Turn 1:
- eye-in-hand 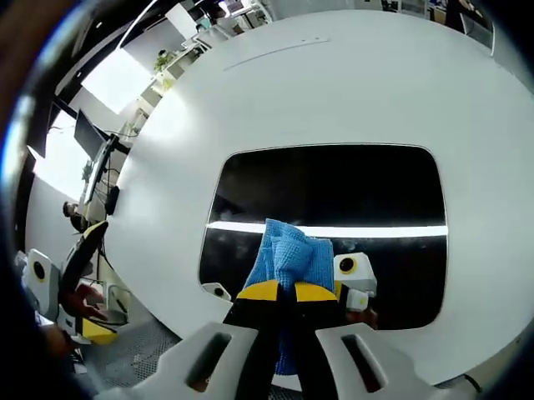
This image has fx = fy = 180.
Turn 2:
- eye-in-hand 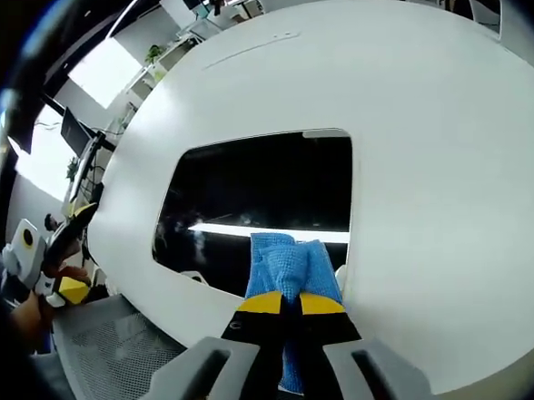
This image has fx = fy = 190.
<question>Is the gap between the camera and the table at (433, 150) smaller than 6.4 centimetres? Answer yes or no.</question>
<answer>No</answer>
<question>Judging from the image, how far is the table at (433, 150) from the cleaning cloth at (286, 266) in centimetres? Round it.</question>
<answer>16 centimetres</answer>
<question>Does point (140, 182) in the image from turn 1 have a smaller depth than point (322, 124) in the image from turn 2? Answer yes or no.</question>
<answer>No</answer>
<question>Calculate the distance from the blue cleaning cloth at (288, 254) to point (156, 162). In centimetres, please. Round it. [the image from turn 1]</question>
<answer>34 centimetres</answer>
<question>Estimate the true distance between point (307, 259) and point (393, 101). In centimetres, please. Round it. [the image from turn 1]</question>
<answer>21 centimetres</answer>
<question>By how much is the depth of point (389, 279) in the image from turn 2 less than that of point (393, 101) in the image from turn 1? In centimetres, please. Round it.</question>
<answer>5 centimetres</answer>
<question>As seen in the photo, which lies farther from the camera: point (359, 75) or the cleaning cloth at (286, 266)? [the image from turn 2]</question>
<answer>Point (359, 75)</answer>
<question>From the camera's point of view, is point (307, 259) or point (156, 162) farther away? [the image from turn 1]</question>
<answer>Point (156, 162)</answer>
